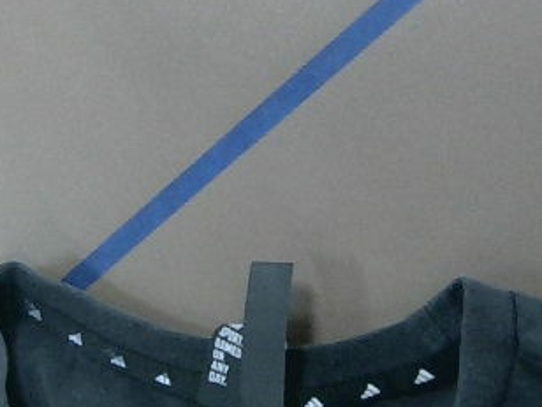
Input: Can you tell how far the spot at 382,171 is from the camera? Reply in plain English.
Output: About 27.3 cm.
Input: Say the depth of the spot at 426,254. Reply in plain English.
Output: 26.6 cm or so.
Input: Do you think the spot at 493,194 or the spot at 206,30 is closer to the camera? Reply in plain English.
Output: The spot at 493,194 is in front.
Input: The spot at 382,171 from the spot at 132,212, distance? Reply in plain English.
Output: roughly 9.7 cm
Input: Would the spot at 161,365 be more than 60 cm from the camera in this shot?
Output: No.
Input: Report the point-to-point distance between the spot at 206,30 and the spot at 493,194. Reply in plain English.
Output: Roughly 12.0 cm.
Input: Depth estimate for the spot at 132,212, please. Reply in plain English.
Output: The camera is 30.8 cm from the spot at 132,212.
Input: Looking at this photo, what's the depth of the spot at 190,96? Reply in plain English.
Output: It's about 30.1 cm away.
